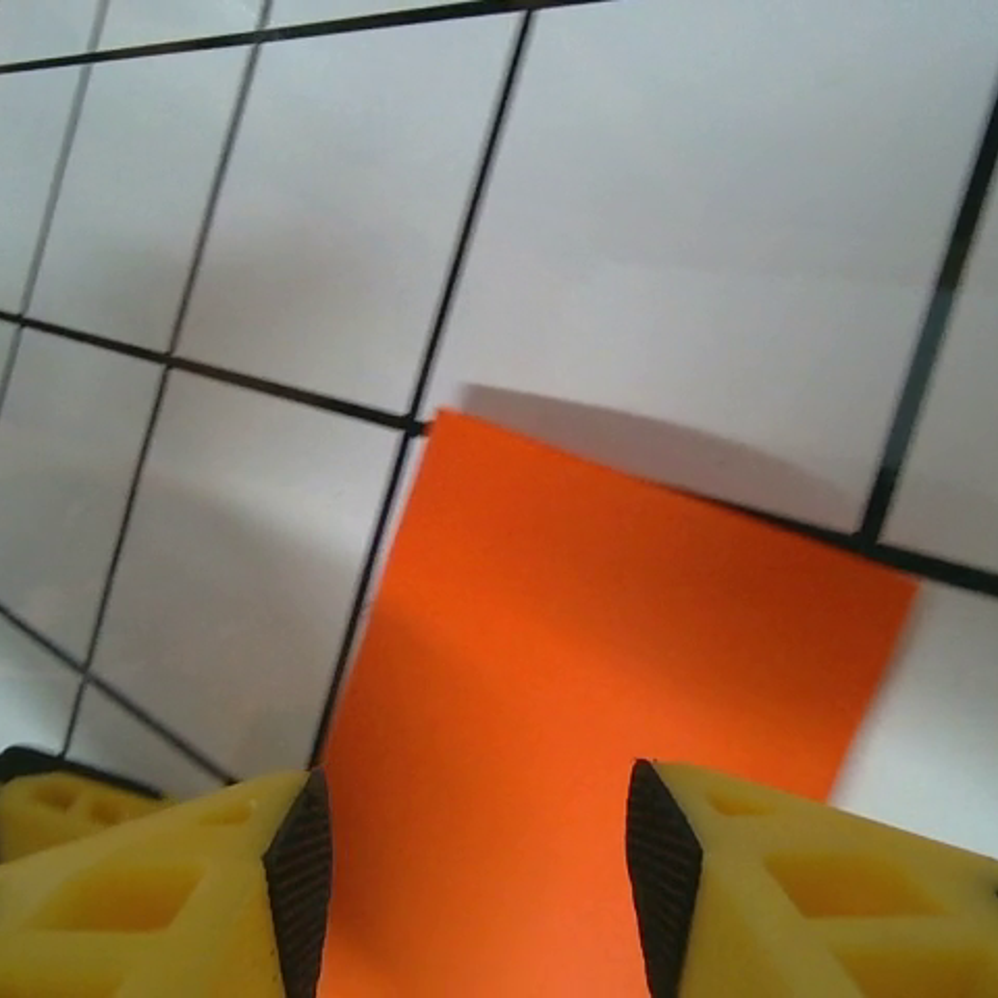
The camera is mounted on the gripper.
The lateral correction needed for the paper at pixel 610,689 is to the right.
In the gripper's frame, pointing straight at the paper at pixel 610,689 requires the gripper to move down.
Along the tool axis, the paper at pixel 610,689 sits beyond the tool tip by 5.4 centimetres.
